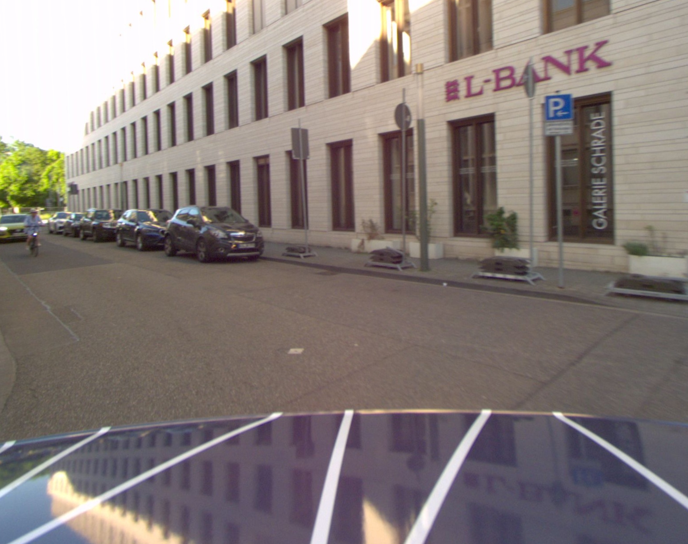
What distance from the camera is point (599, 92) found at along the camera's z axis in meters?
7.40

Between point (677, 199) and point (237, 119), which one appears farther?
point (237, 119)

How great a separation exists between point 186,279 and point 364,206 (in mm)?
5641

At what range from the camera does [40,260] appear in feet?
47.7

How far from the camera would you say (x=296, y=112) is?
15.1 metres

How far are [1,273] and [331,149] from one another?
10.4 m

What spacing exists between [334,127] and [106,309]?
343 inches

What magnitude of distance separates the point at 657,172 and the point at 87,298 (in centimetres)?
1104

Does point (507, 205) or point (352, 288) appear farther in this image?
point (507, 205)

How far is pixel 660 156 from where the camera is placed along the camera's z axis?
22.8ft

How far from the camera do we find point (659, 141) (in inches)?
272

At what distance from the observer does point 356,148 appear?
12.4m

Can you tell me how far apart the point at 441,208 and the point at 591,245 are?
3535 mm

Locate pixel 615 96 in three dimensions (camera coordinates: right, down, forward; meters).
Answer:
(5.17, -3.33, 7.23)

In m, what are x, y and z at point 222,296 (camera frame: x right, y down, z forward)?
(-2.23, 0.42, 7.64)

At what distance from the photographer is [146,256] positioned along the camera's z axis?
1458 centimetres

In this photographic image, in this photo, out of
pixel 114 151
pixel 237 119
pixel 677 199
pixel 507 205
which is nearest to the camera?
pixel 677 199

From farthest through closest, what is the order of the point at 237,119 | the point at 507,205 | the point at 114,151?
the point at 114,151
the point at 237,119
the point at 507,205

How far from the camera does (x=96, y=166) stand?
3754 centimetres

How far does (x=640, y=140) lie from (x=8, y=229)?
26.9m

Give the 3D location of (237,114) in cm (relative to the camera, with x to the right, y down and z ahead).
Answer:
(-491, -724, 1785)

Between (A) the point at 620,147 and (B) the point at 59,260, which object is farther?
(B) the point at 59,260

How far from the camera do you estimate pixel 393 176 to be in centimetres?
1233
